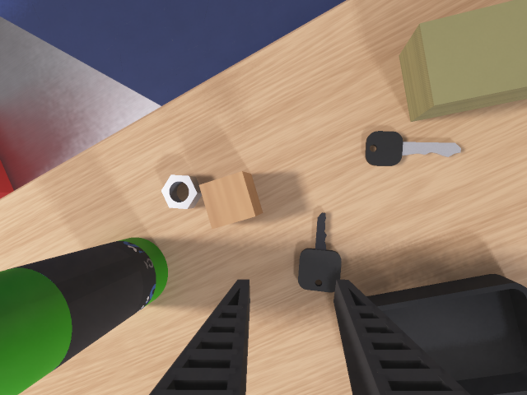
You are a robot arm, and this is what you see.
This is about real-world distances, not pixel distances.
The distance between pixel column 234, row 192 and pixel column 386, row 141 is 8.7cm.
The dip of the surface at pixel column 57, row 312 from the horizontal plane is 90 deg.
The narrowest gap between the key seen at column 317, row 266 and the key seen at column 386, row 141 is 3.6cm.
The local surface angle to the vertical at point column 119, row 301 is 0 deg.
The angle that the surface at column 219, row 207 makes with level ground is 0 deg.
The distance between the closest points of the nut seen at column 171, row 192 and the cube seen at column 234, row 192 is 0.7cm.
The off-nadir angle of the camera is 9 deg.
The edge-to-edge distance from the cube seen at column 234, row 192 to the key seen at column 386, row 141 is 6.4cm.
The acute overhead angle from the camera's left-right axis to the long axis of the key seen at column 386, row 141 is 2 deg.
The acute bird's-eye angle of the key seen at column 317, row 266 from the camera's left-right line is 86 deg.
